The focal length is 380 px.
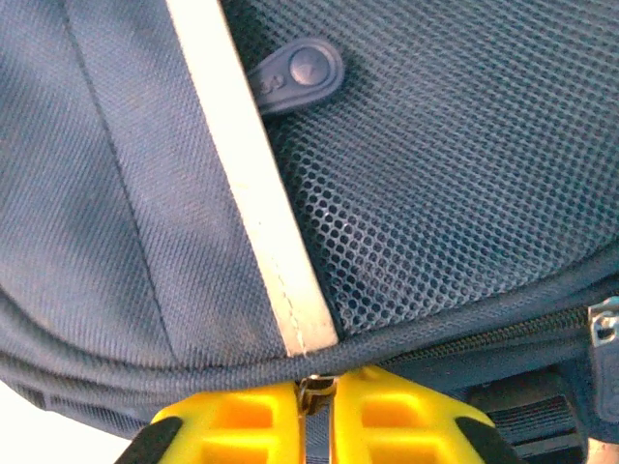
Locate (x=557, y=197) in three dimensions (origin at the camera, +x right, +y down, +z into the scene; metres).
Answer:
(0.057, -0.009, 0.087)

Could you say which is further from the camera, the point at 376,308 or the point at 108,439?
the point at 108,439

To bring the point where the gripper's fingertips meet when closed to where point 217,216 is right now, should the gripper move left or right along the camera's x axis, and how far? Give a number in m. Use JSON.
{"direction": "left", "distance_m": 0.022}

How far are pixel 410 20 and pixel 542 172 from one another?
49 mm

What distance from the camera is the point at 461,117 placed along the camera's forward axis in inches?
3.58

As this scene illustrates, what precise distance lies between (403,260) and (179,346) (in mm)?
53

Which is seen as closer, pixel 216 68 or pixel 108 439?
pixel 216 68

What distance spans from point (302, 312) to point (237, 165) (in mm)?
34

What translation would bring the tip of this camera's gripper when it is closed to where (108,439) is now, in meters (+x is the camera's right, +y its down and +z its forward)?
(-0.098, 0.063, 0.086)

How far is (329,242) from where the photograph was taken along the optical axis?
8.5cm

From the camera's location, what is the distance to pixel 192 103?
0.082 m

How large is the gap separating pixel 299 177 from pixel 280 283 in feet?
0.079

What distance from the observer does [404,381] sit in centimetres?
7.5

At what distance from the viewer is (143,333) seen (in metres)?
0.084

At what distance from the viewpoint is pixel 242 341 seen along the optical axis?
0.082 meters

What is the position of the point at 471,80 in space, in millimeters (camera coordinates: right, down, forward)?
(40, -39, 94)

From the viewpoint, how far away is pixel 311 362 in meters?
0.076

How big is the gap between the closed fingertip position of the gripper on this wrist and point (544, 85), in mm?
92

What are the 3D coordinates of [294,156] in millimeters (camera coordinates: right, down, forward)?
(-4, -18, 88)

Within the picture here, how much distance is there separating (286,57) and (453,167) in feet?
0.149

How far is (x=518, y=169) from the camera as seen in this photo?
0.088m

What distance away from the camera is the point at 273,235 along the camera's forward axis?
3.23 inches

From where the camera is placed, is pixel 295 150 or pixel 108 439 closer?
pixel 295 150

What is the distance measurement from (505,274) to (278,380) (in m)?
0.054

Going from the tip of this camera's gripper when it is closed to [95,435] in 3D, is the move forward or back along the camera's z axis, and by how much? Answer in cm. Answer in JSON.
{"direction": "forward", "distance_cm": 8.6}
